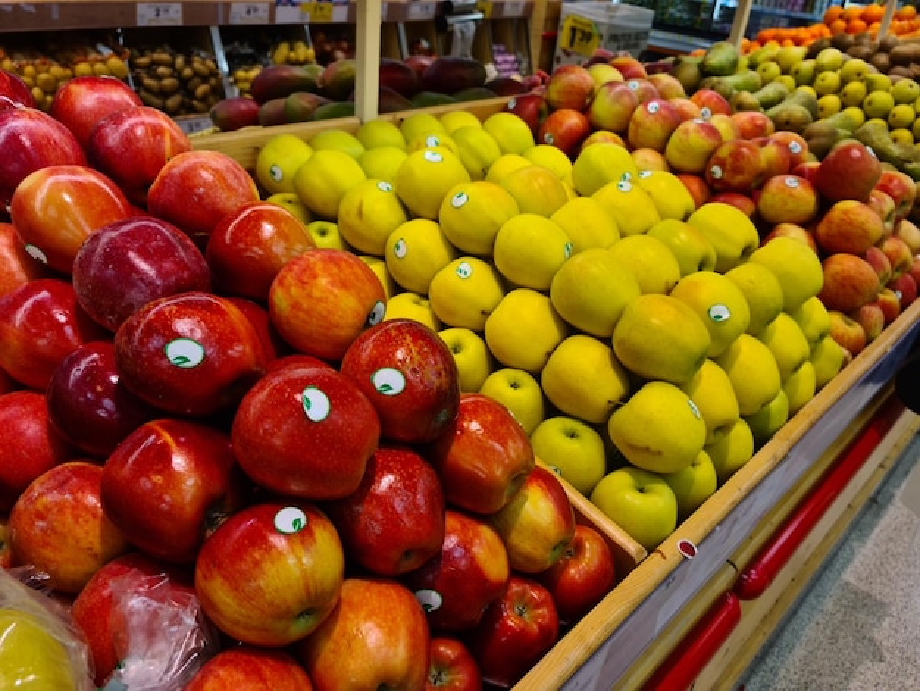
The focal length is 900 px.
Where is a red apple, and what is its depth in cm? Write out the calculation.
Position in the image: (188, 353)
Edge pixels: (115, 347), (263, 359)
Span in pixels = √((263 - 115)² + (359 - 347)²) = 148 px
Actual span ≈ 8.1 cm
Distance = focal length · actual span / span in pixels = 900 · 8.1 / 148 = 49.3 cm
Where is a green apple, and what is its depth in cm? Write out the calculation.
Position in the image: (656, 434)
Edge pixels: (612, 415), (704, 443)
Span in pixels = √((704 - 612)² + (443 - 415)²) = 96 px
Actual span ≈ 7.2 cm
Distance = focal length · actual span / span in pixels = 900 · 7.2 / 96 = 67.5 cm
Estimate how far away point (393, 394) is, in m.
0.51
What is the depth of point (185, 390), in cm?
48.7
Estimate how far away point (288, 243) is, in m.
0.58
